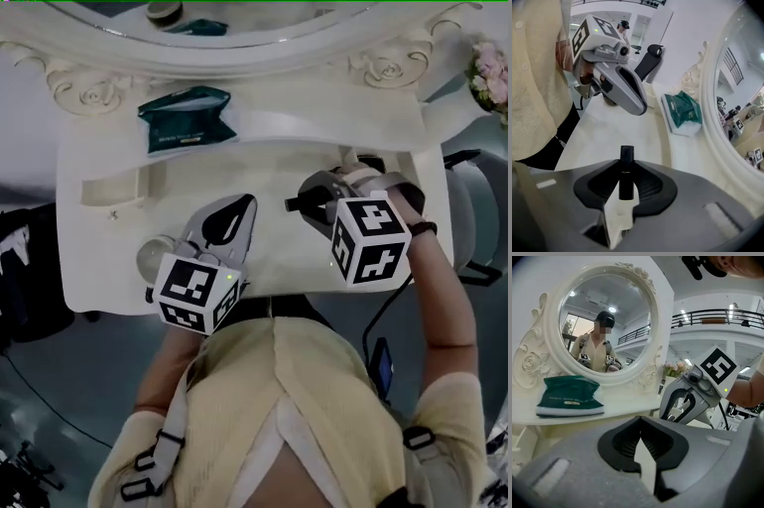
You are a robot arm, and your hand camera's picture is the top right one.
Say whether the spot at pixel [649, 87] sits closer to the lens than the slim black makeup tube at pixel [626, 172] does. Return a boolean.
False
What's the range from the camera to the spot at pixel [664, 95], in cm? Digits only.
26.5
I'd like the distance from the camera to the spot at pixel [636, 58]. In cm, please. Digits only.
118.1
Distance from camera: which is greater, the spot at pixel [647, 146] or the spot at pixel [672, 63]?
spot at pixel [672, 63]
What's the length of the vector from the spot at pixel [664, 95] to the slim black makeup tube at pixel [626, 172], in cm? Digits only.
27.4
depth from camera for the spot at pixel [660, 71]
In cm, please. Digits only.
69.9
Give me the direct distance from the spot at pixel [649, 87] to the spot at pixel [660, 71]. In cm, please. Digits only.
50.9
